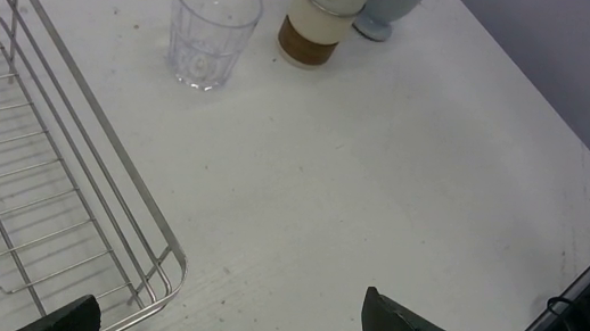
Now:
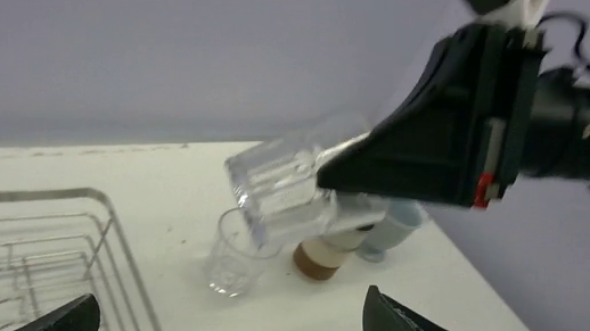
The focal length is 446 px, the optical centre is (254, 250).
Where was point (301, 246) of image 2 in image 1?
[287, 20]
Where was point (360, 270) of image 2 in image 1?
[362, 50]
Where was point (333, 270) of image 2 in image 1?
[330, 47]
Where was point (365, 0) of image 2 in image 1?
out of view
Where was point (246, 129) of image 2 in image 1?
out of view
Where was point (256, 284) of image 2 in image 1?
[235, 75]
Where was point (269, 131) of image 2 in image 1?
out of view
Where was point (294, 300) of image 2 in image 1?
[283, 91]
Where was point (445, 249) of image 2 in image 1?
[466, 22]
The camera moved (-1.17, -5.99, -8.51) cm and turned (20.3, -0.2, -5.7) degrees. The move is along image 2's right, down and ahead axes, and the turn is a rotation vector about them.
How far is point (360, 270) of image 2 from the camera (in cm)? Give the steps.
Match in image 1: (362, 50)
Lens distortion: small
Corrected for the turn = (362, 50) rotated by (-20.3, 0.2, 5.7) degrees = (365, 230)
Parallax in y = 230 - 270 = -40 px
Pixels from centre = 230 - 250 = -20 px
Depth = (focal length × move down - pixels from centre × move ahead) / parallax = (446 × (-5.99) - (-20) × (-8.51)) / (-40) = (-2671.54 - 170.2) / (-40) = -2841.74 / (-40) = 71.0 cm
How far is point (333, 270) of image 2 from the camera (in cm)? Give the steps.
Match in image 1: (330, 47)
Lens distortion: small
Corrected for the turn = (330, 47) rotated by (-20.3, 0.2, 5.7) degrees = (336, 225)
Parallax in y = 225 - 270 = -45 px
Pixels from centre = 225 - 250 = -25 px
Depth = (focal length × move down - pixels from centre × move ahead) / parallax = (446 × (-5.99) - (-25) × (-8.51)) / (-45) = (-2671.54 - 212.75) / (-45) = -2884.29 / (-45) = 64.1 cm
